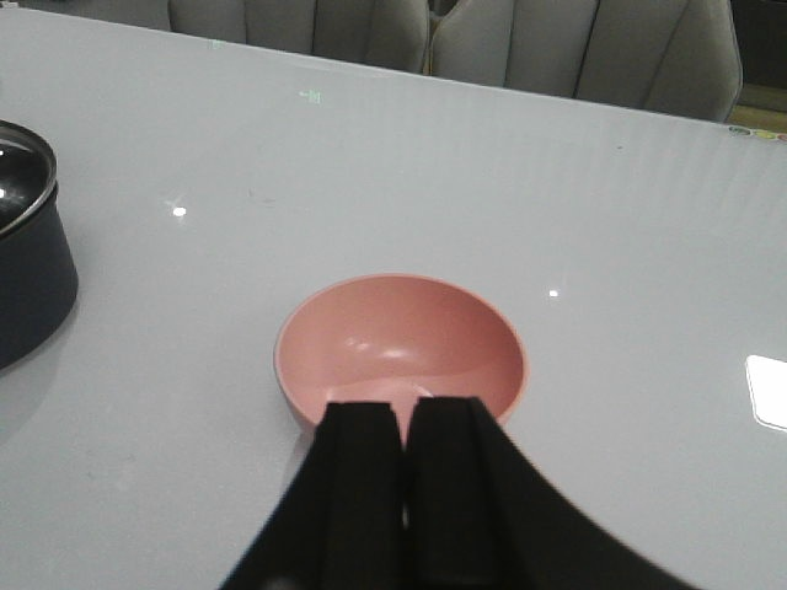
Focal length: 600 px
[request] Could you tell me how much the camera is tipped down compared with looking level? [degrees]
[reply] 39
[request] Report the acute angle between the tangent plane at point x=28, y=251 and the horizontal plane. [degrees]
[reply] 85
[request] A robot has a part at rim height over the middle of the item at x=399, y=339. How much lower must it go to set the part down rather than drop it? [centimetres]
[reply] 5.1
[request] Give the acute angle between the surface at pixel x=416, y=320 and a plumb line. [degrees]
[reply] 24
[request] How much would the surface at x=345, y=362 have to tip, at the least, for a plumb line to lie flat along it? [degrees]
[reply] 46
